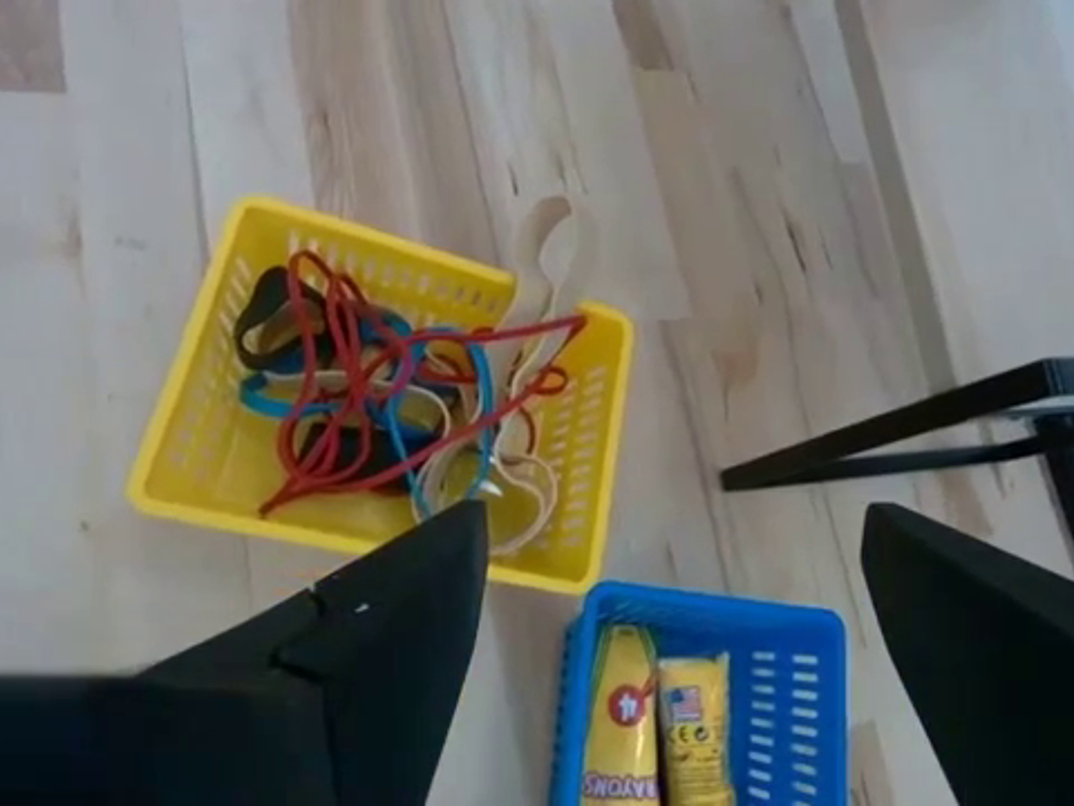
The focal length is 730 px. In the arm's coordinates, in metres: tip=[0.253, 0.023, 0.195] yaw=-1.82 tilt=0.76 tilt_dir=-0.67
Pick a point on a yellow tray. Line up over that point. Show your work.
Yellow tray: at (195, 372)
Where the gripper would land: (445, 601)
Error right in the image ≈ -0.095 m
Error up in the image ≈ 0.067 m
Image right, in the arm's axes = (cos(yaw), sin(yaw)) = (cos(-1.82), sin(-1.82)) = (-0.247, -0.969)
Image up, in the arm's axes = (-sin(yaw), cos(yaw)) = (0.969, -0.247)
Move = error right · image right + error up · image up = -0.095 · (-0.247, -0.969) + 0.067 · (0.969, -0.247) = (0.088, 0.076) m
Target = tip + move = (0.253, 0.023) + (0.088, 0.076) = (0.341, 0.099) m
Distance to move = √(0.088² + 0.076²) = 0.116 m
Lined up before the move (within 0.02 m)? 0.116 ≥ 0.02, so no
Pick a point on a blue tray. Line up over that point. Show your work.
Blue tray: at (788, 672)
Where the gripper would land: (445, 601)
Error right in the image ≈ 0.139 m
Error up in the image ≈ -0.028 m
Image right, in the arm's axes = (cos(yaw), sin(yaw)) = (cos(-1.82), sin(-1.82)) = (-0.247, -0.969)
Image up, in the arm's axes = (-sin(yaw), cos(yaw)) = (0.969, -0.247)
Move = error right · image right + error up · image up = 0.139 · (-0.247, -0.969) + (-0.028) · (0.969, -0.247) = (-0.061, -0.128) m
Target = tip + move = (0.253, 0.023) + (-0.061, -0.128) = (0.192, -0.105) m
Distance to move = √((-0.061)² + (-0.128)²) = 0.142 m
Lined up before the move (within 0.02 m)? 0.142 ≥ 0.02, so no
